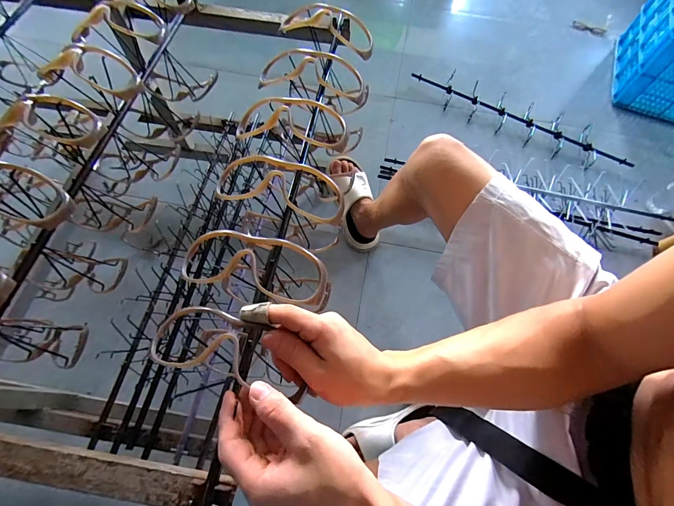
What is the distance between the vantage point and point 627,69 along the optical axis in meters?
1.127

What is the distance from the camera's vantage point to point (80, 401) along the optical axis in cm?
60.1

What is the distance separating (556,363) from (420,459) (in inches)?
8.67

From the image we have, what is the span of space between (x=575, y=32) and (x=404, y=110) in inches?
34.89

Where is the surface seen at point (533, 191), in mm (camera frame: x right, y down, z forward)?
(513, -161, 866)

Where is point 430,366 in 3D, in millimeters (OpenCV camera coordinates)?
(82, 99, 291)

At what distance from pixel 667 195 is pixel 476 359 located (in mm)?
1035

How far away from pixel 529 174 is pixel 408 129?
1.211 ft

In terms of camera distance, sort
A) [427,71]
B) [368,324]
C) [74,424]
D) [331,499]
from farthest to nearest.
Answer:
[427,71] > [368,324] > [74,424] > [331,499]

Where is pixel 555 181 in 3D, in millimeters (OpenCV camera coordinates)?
(587, -191, 890)

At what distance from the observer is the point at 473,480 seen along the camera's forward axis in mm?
365

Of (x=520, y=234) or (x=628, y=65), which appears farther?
(x=628, y=65)

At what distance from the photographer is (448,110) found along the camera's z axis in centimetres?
108.3

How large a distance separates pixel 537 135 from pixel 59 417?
1.347 m

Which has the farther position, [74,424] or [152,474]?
[74,424]

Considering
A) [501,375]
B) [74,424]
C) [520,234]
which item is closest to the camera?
[501,375]

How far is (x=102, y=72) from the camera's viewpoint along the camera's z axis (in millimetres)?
423

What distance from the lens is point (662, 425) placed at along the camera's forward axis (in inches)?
11.29

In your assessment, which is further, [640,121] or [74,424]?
[640,121]

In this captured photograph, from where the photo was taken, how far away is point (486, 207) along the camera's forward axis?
0.429m

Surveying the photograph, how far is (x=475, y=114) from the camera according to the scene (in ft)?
3.514

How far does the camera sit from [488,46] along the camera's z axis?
3.993 feet

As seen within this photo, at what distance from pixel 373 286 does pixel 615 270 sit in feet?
2.139
